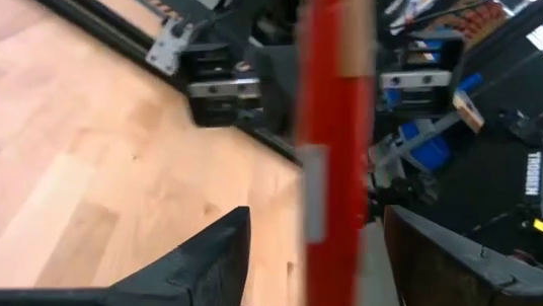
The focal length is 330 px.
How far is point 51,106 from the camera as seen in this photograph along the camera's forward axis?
17.35 inches

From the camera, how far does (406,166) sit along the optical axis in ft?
9.844

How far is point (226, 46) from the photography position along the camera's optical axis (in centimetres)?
21.0

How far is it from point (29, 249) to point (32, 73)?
243 millimetres

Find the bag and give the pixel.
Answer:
(332, 130)

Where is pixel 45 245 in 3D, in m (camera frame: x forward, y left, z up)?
(0.349, 0.235, -0.097)

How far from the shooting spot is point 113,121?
1.617ft

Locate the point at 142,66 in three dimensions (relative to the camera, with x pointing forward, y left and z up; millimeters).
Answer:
(593, 226, 152)

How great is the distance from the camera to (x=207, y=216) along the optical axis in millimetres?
506

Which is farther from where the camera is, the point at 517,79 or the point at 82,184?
the point at 517,79

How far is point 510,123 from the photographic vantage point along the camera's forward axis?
0.681 metres

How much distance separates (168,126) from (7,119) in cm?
21.1

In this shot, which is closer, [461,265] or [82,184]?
[461,265]

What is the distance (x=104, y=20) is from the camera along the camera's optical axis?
575mm

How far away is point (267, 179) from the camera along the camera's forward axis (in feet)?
2.138

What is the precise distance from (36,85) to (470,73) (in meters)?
0.694

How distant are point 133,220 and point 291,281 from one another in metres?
0.272
